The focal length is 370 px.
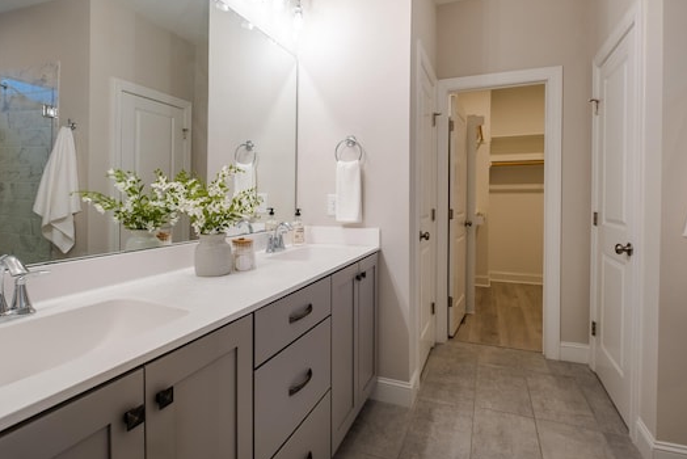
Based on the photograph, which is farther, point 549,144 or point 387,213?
point 549,144

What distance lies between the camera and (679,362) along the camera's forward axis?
1.61 metres

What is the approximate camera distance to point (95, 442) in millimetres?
628

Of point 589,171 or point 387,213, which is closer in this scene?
point 387,213

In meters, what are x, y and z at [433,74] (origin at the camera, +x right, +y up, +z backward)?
(0.67, 1.17, -2.73)

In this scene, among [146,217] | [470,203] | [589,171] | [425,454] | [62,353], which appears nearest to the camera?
[62,353]

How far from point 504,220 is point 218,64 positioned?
4.46 meters

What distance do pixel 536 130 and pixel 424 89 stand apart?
324 cm

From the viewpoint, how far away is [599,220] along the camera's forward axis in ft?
7.88

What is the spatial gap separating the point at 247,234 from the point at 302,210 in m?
0.47

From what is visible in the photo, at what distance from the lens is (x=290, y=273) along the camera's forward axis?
145 centimetres

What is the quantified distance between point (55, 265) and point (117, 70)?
676 mm

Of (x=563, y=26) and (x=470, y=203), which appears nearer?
(x=563, y=26)

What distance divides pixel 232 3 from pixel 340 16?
27.4 inches

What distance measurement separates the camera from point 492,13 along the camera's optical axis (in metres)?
2.79

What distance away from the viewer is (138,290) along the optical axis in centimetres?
118

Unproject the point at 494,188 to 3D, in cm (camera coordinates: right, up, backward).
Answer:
(210, 59, -520)

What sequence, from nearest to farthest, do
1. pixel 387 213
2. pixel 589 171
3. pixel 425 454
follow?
pixel 425 454, pixel 387 213, pixel 589 171

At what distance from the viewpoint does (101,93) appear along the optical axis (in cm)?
118

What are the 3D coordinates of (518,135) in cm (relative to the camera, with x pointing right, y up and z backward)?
(236, 128, -502)

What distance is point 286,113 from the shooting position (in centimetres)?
222

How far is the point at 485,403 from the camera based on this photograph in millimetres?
2196

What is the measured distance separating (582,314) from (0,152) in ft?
10.6
